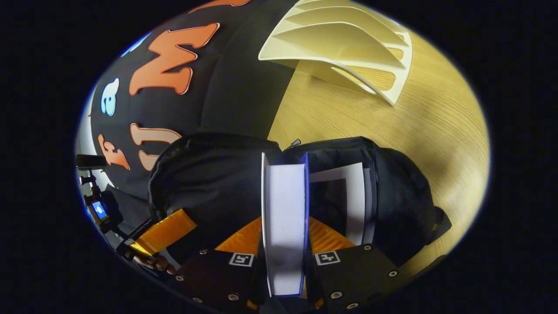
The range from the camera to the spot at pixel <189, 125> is 0.459 m.
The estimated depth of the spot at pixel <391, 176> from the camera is 0.129 m.
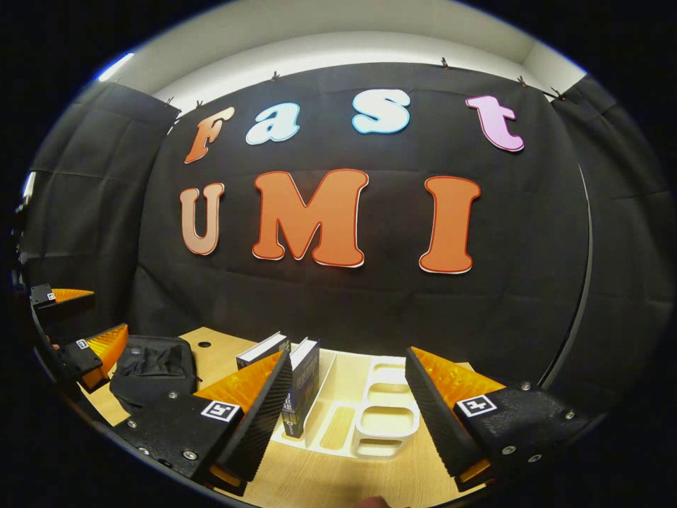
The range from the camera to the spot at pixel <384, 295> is 0.609 m.
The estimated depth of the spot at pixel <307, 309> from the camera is 0.677 m.
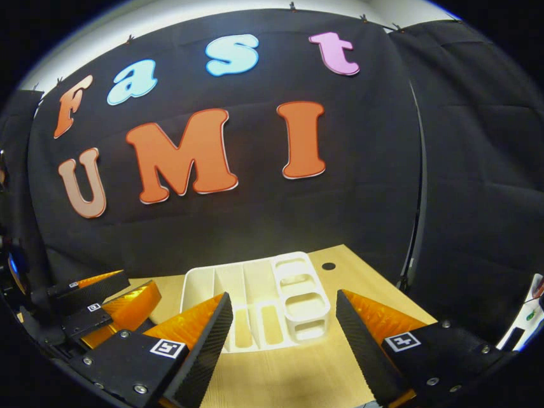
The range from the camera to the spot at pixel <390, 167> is 0.698 m.
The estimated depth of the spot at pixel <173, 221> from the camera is 0.662 m.
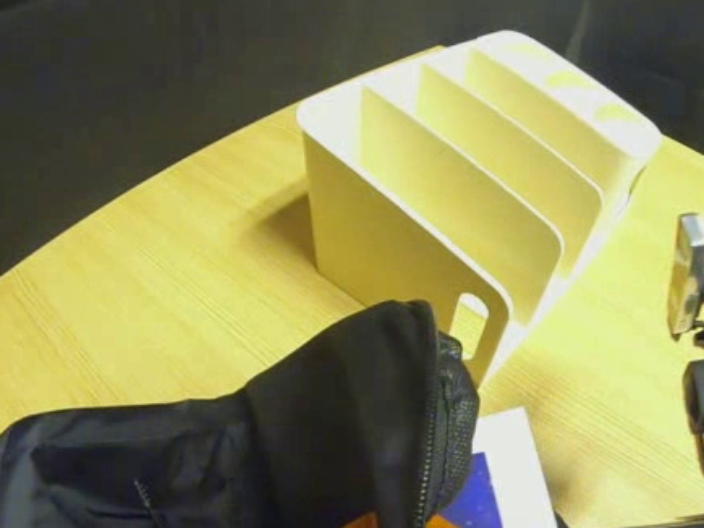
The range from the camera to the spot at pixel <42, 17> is 0.351 m.
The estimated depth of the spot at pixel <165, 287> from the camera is 0.511 m.
